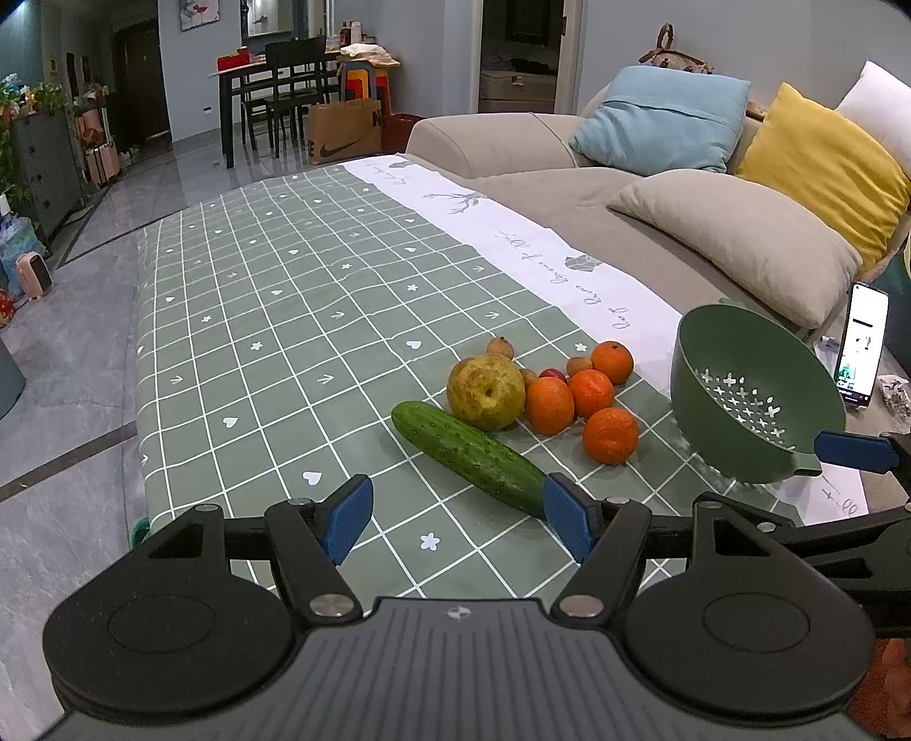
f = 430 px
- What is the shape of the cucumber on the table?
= The cucumber is long and roughly cylindrical, with rounded ends.
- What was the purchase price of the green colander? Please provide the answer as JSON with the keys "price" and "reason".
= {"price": null, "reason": "The price cannot be determined from the photo."}
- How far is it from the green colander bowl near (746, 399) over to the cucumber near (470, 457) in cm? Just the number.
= 32.7
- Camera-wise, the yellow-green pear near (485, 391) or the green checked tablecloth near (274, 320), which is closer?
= yellow-green pear
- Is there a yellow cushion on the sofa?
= Yes, there is.
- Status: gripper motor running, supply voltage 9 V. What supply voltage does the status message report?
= 9 V
